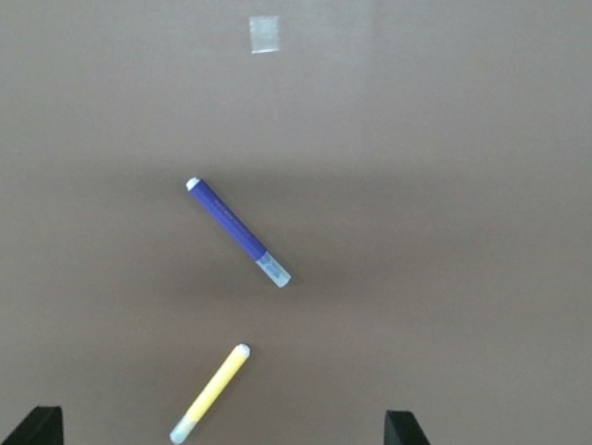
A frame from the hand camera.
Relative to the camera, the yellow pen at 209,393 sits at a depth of 55 cm.
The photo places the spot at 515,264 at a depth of 53 cm.
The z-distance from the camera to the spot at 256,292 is 53 cm.
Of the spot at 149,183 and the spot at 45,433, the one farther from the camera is the spot at 149,183.
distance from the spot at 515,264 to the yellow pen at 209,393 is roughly 32 cm
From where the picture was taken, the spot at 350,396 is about 56 cm away.
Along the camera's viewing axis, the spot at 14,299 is 53 cm out.
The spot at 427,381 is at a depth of 56 cm.
